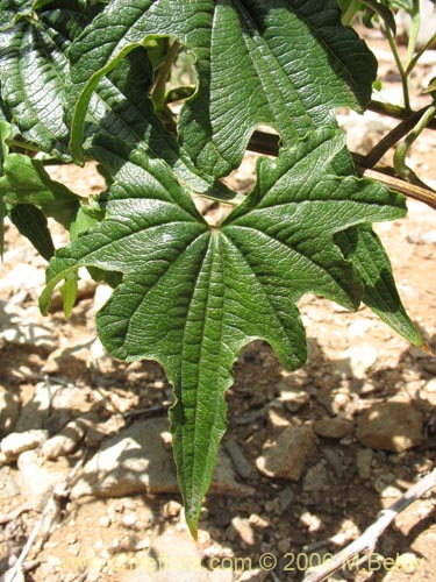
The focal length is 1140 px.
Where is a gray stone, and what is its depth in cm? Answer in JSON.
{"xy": [143, 465], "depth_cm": 40.8}
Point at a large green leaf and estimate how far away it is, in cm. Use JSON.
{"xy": [222, 277], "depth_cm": 30.3}
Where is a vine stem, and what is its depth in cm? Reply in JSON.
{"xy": [399, 69], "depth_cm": 33.5}
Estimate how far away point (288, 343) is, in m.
0.300
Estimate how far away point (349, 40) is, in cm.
30.8
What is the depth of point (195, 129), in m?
0.302
